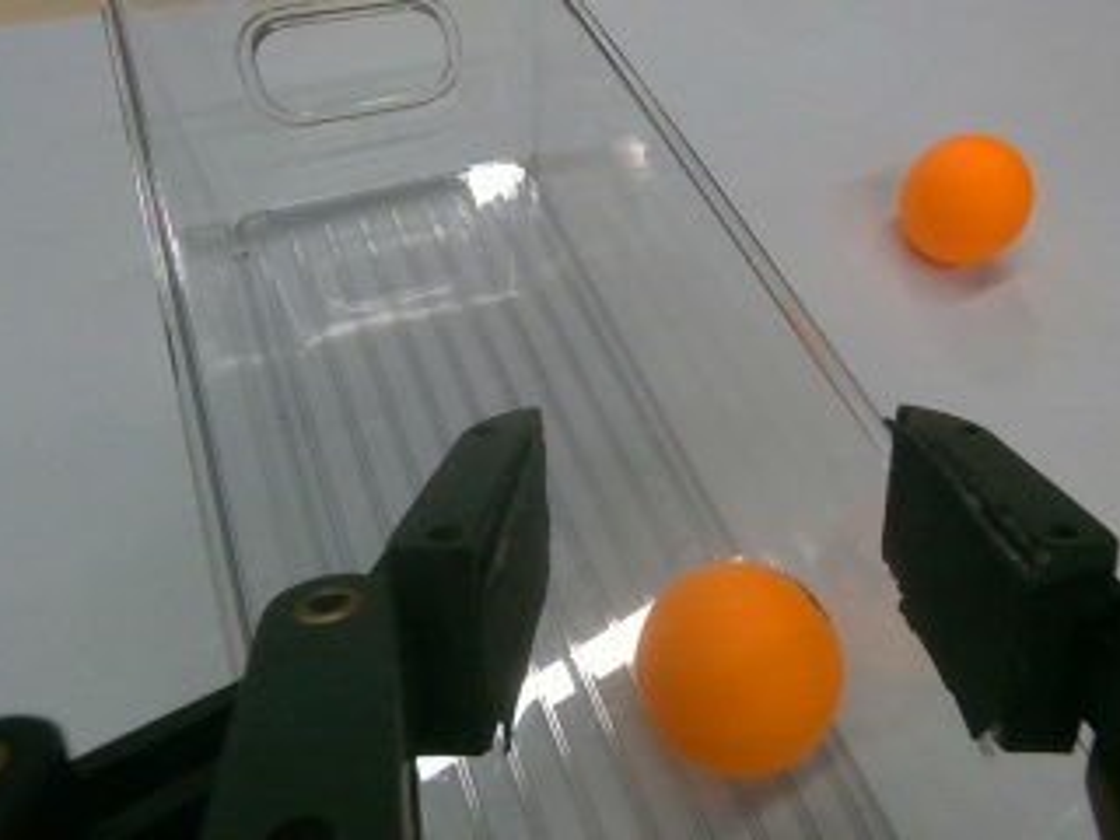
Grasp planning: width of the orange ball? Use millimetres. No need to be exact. about 41 millimeters
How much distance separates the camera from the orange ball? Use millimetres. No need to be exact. about 140 millimeters
